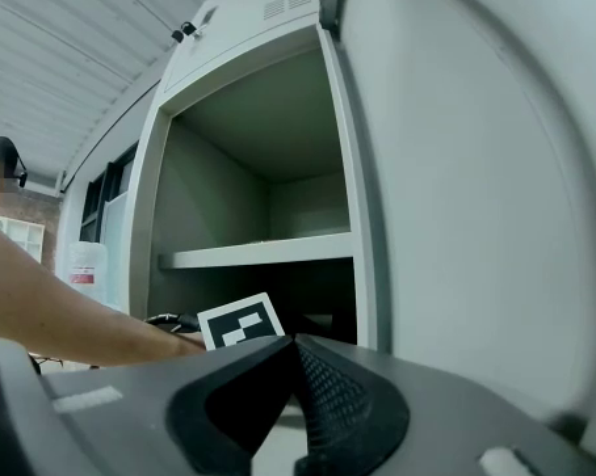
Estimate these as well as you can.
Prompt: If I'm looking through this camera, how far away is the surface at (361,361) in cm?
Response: 7.6

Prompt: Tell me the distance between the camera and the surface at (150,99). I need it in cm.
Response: 127.3

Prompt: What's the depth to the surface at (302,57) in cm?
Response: 17.4

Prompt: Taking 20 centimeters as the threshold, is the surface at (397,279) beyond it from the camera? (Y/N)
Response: N

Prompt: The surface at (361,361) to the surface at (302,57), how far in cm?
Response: 27.3

